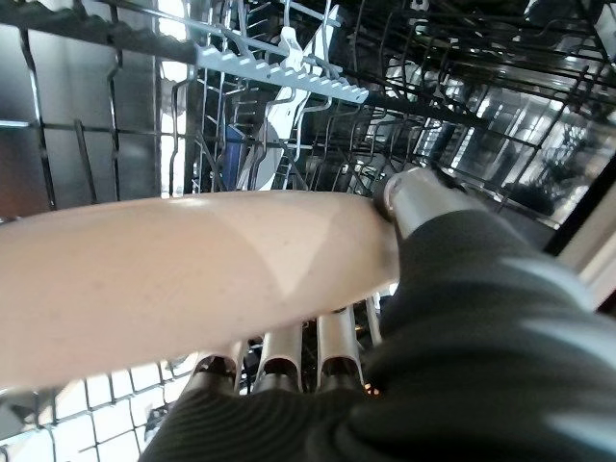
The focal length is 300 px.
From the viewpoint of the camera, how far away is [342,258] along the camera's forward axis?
0.091m

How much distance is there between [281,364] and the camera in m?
0.101

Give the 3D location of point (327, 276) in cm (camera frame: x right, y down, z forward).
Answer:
(0.6, 1.2, 8.8)

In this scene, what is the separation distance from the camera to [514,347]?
40 mm

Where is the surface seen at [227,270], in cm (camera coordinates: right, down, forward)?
(-1.9, 0.8, 7.2)

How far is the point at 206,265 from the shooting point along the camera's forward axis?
70 mm

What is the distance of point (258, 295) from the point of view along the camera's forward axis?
0.249 feet

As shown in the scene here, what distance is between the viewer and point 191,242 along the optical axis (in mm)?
70

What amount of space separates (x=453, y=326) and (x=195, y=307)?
0.177 feet

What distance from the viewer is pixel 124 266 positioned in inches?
2.55

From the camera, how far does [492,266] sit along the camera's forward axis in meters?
0.047

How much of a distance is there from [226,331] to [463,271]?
55 millimetres

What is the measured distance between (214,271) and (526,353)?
6.1cm

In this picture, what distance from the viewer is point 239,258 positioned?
7.4cm

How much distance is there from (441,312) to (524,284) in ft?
0.042

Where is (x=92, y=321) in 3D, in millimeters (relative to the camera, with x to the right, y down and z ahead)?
(-45, 18, 63)

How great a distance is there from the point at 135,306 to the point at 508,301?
2.77 inches
